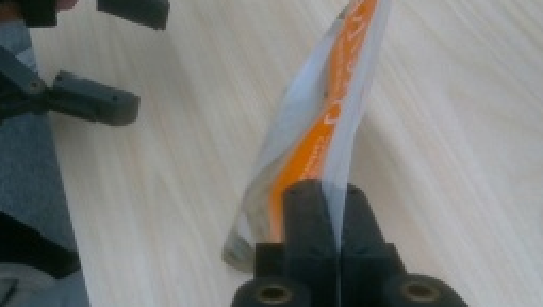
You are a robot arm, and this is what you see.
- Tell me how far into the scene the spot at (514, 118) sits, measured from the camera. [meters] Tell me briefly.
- Measured from the camera, the spot at (514, 118) is 0.241 meters away.
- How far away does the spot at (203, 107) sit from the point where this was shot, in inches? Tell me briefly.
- Seen from the camera, the spot at (203, 107) lies at a depth of 12.0 inches.
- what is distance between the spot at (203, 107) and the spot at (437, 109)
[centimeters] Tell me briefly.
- Measured point to point, the spot at (203, 107) and the spot at (437, 109) are 14.5 centimeters apart.
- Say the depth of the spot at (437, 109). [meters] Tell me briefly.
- The range from the camera to the spot at (437, 109) is 0.256 meters.
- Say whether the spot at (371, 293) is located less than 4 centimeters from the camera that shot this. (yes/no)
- No.
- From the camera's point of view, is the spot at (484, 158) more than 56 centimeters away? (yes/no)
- No.
